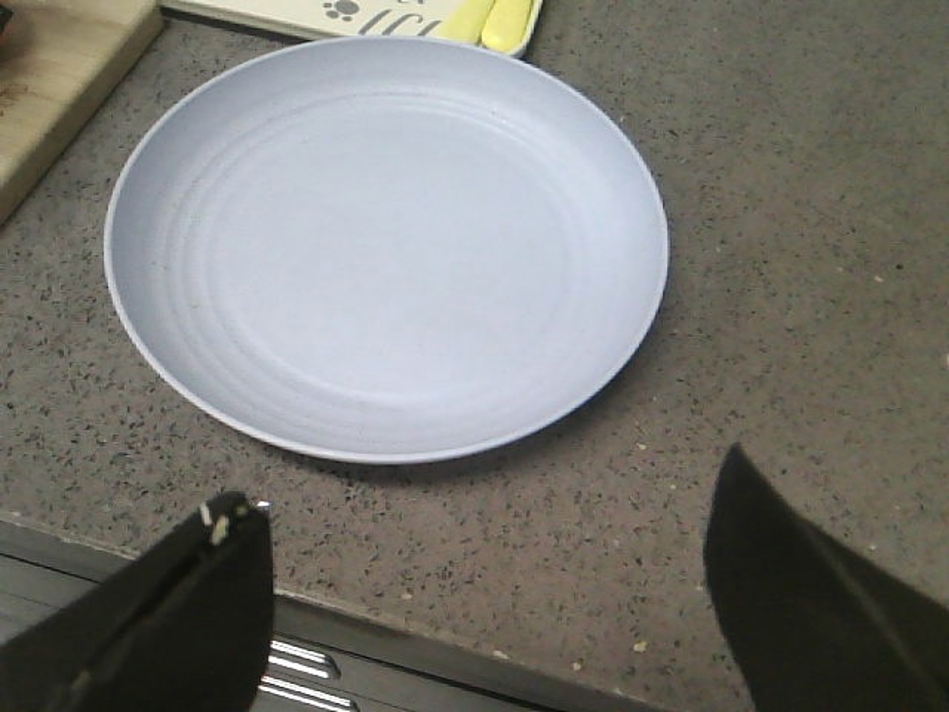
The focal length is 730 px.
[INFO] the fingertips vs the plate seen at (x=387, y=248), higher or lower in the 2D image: Lower
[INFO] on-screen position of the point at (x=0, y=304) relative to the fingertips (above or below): Above
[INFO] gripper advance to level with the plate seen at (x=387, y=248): 22.1 cm
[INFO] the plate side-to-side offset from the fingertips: Left by 4.1 cm
